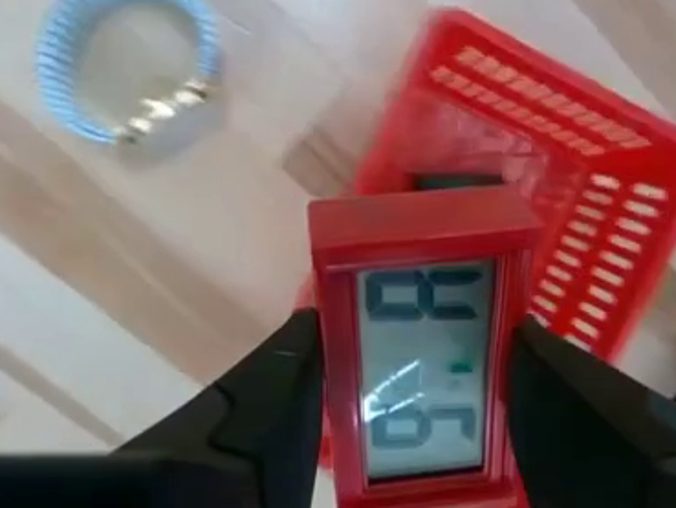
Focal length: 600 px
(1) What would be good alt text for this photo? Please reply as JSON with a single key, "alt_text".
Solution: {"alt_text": "Black gripper fingers holding a red digital display device over a red slotted basket, with a light blue coiled ring nearby on a wood-patterned surface"}
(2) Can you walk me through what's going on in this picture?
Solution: Two black gripper fingers are holding a red device with a digital display above a light, wood-patterned surface. Behind it is a red plastic basket with rows of slots, and a coiled light blue ring with shiny gold-colored pieces lies off to the left. Parts of the photo are a bit blurry.
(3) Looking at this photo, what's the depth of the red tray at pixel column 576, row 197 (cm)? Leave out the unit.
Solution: 24.6
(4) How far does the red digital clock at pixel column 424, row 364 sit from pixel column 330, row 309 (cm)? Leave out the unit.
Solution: 1.8
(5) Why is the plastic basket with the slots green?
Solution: It's actually red.
